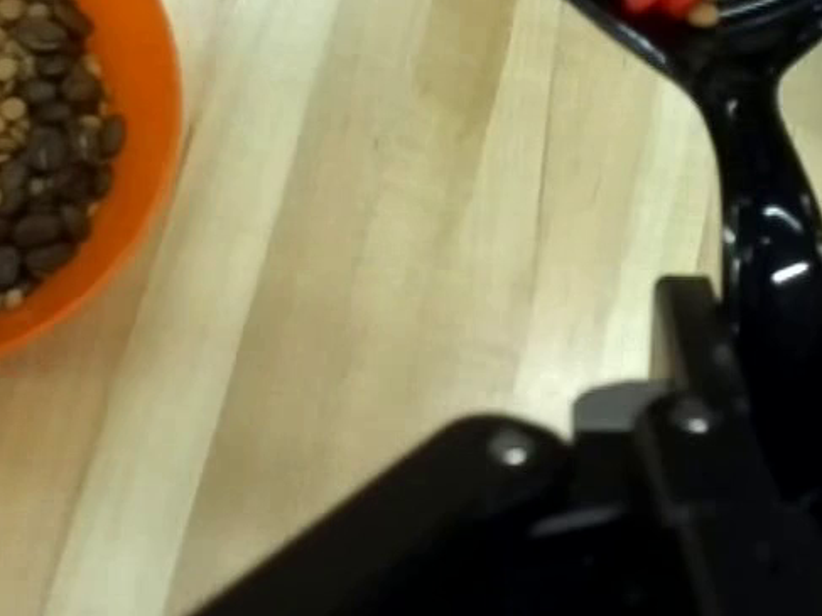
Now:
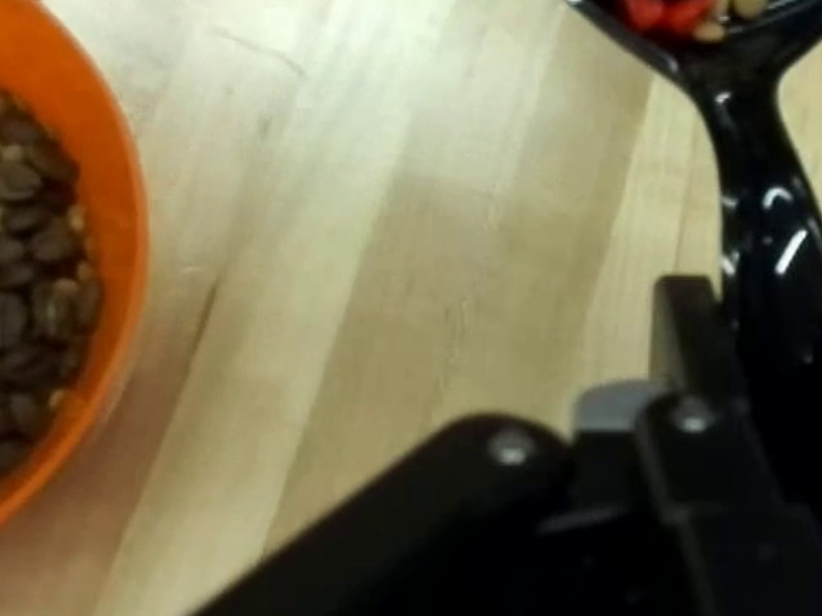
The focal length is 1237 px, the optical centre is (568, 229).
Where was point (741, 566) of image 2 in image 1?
on the gripper
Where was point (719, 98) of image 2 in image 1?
moved
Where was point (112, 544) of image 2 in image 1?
[128, 326]
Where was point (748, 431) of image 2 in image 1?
on the gripper
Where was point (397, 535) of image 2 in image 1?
on the gripper
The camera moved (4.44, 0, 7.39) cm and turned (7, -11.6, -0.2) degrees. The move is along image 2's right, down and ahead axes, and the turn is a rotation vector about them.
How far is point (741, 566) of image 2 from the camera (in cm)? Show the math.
Same point in image 1: it moves with the camera, so can't triangulate
Depth by eye ~ 9.5 cm
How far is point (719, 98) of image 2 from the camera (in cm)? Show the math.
Same point in image 1: it moved, so can't triangulate
Depth by eye ~ 17.0 cm
